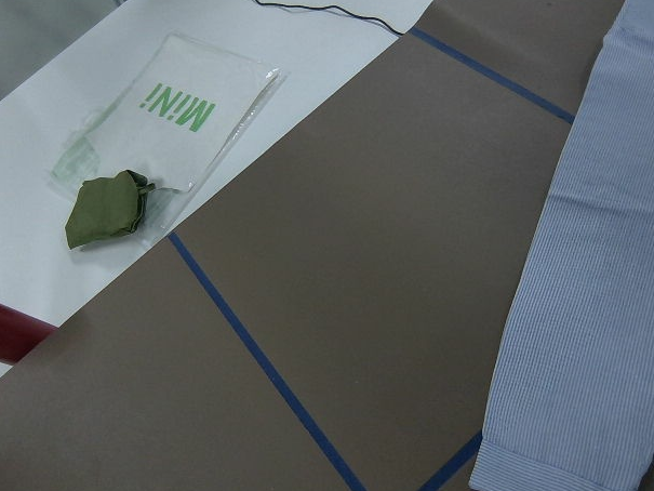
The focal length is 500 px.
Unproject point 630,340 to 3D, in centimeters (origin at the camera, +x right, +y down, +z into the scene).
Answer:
(25.0, 7.8, 41.3)

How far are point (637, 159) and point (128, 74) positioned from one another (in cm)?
85.2

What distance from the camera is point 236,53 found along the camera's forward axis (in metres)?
0.89

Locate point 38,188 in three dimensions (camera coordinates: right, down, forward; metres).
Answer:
(-0.500, -0.098, 0.871)

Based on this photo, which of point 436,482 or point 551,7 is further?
point 551,7

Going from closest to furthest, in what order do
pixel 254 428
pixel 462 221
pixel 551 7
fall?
1. pixel 254 428
2. pixel 462 221
3. pixel 551 7

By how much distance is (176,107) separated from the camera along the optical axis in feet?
2.84

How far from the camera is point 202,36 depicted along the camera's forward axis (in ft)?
3.08

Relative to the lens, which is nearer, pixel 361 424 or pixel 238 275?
pixel 361 424

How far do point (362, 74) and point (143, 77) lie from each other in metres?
0.49

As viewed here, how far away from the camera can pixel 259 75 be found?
2.763ft

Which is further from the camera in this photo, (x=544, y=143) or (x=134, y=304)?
(x=134, y=304)

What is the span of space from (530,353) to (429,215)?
0.17 metres

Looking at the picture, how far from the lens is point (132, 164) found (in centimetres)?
83.1

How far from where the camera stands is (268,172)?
608 mm

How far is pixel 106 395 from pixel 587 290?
488 millimetres

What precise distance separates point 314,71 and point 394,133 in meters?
0.30

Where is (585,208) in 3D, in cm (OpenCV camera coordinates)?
(24.4, -3.5, 47.5)

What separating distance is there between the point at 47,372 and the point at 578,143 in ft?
2.06

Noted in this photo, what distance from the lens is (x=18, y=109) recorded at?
99.9 centimetres

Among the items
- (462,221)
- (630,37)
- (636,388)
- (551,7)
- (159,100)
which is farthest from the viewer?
(159,100)

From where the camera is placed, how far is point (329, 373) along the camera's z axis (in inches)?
18.76

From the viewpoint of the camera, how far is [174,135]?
0.83 metres
